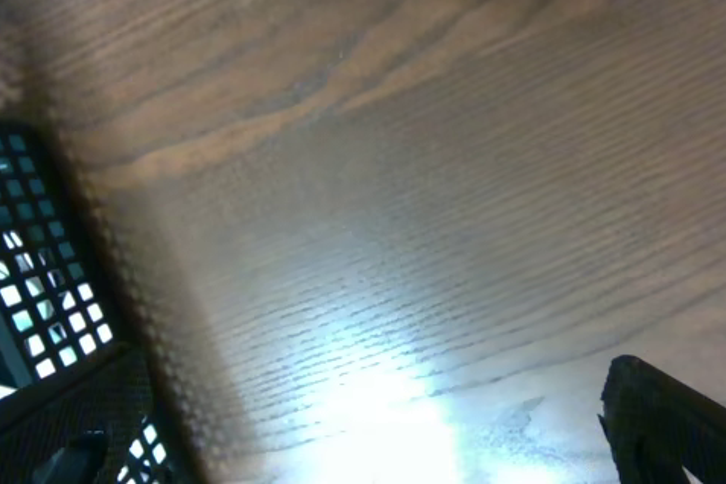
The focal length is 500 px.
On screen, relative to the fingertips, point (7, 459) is lower.
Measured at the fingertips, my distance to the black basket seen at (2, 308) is 18.8 centimeters.
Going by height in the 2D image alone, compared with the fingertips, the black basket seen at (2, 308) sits higher.
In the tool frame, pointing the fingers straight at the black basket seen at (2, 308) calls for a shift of 15.4 centimeters to the left and 5.2 centimeters down.
